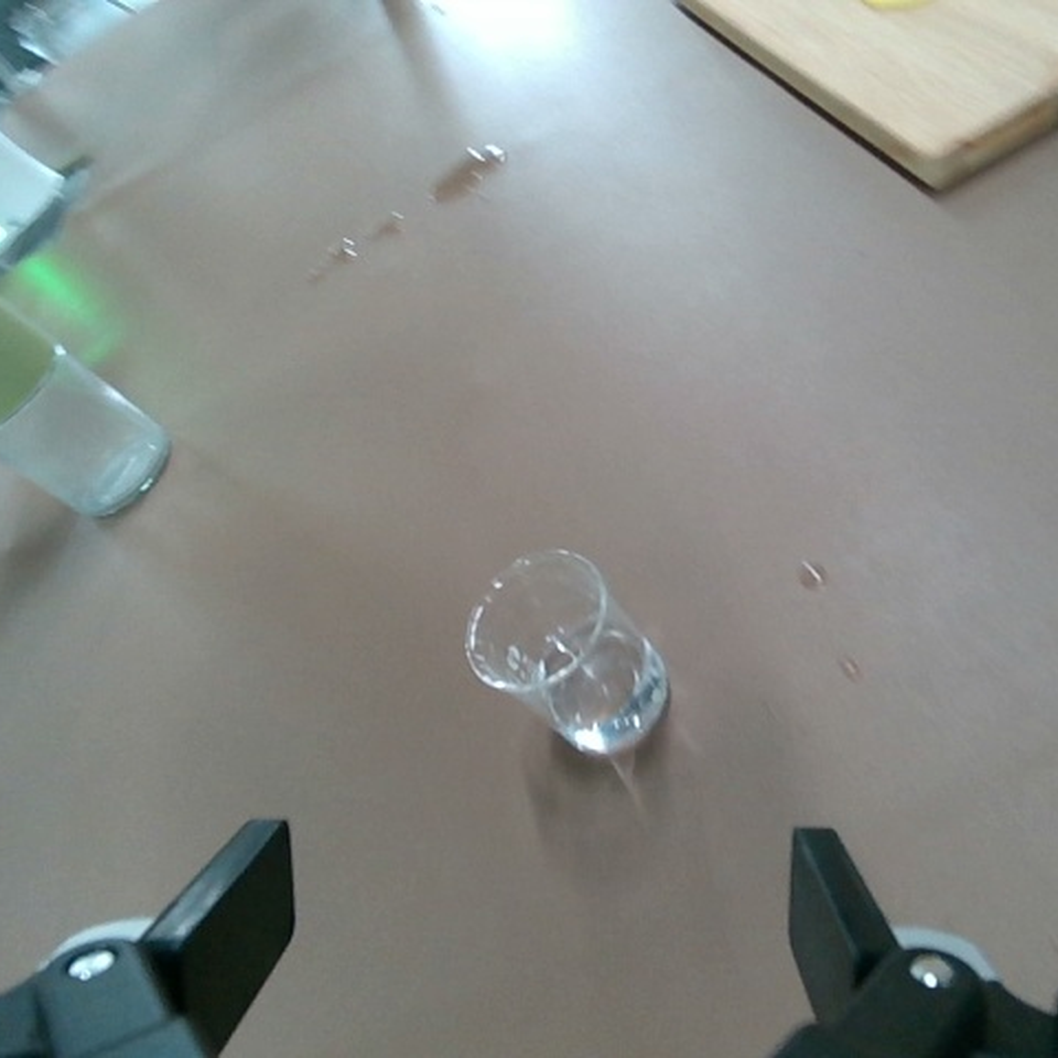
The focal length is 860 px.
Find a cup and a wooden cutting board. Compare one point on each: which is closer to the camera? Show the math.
Cup: at (552, 640), depth ≈ 31.1 cm
Wooden cutting board: at (948, 82), depth ≈ 39.6 cm
Compare the depths: 31.1 < 39.6
Closer: cup
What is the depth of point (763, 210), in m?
0.427
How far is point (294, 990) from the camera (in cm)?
29.1
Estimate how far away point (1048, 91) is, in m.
0.365
